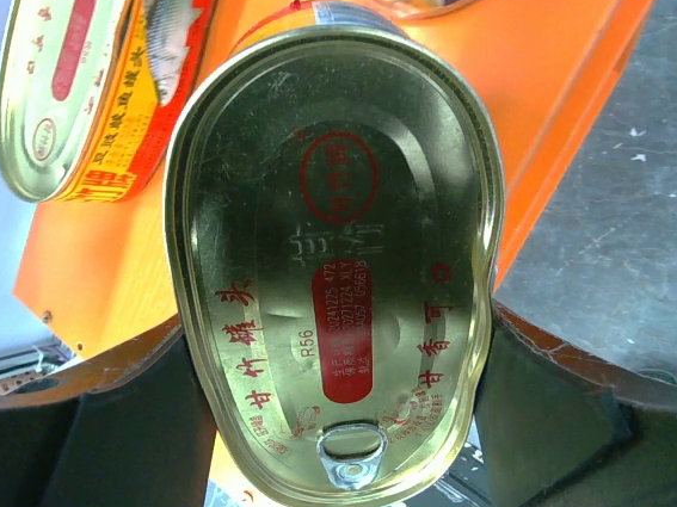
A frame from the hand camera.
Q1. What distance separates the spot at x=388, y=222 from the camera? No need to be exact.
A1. ~9 centimetres.

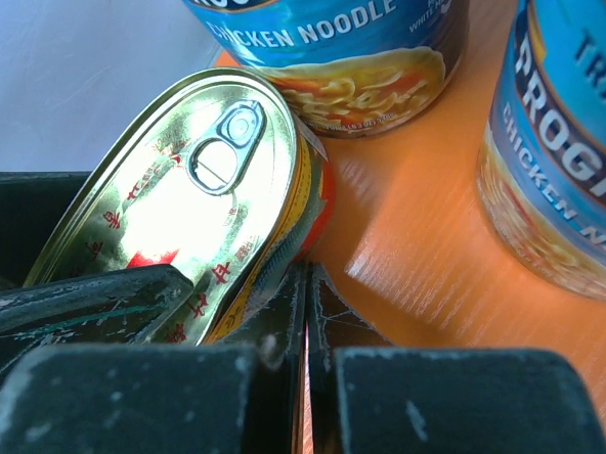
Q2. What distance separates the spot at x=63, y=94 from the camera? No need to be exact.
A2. ~53 centimetres.

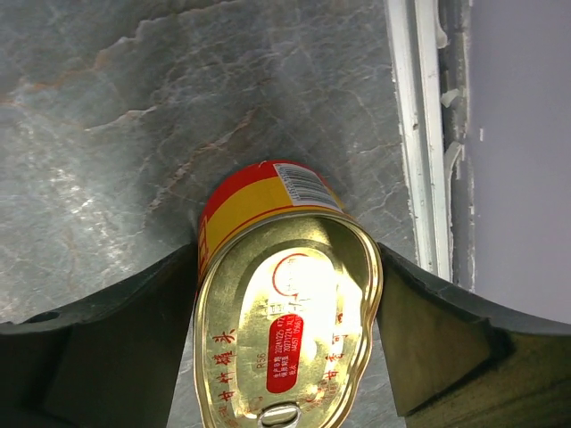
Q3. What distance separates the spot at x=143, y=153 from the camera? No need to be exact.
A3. ~12 centimetres.

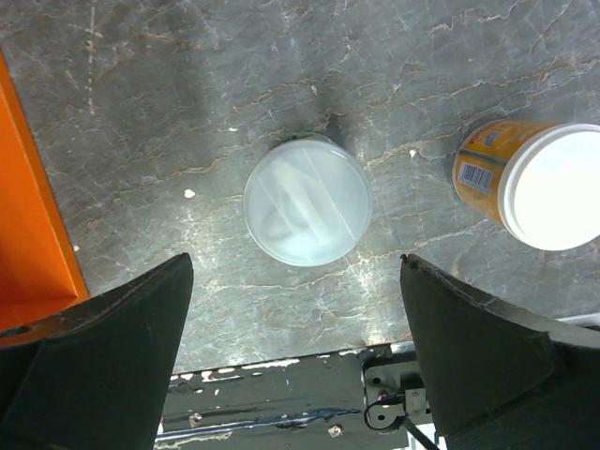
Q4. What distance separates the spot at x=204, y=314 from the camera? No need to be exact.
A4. ~29 centimetres.

